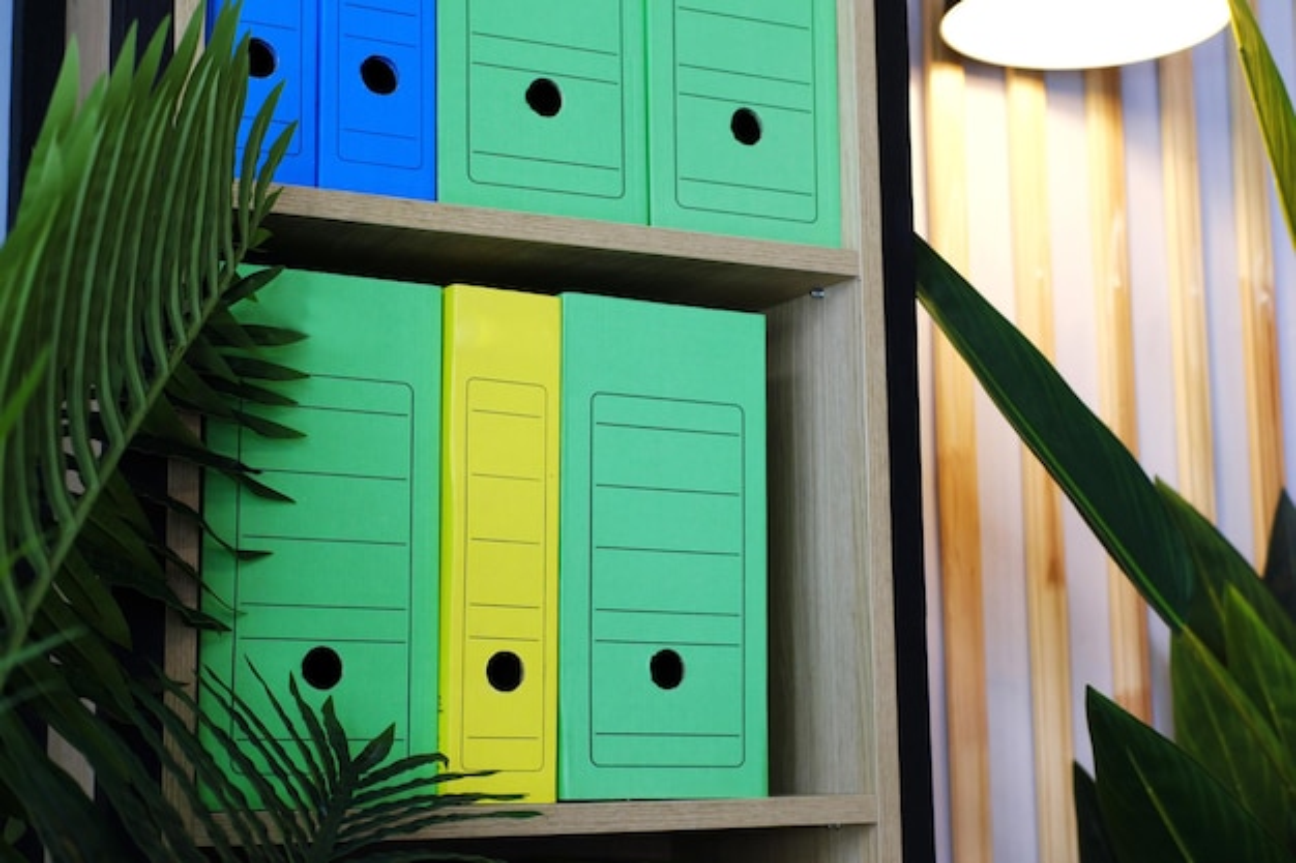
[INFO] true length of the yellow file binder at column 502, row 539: 0.31 metres
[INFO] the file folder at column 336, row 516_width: 0.14 metres
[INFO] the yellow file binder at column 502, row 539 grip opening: 0.07 metres
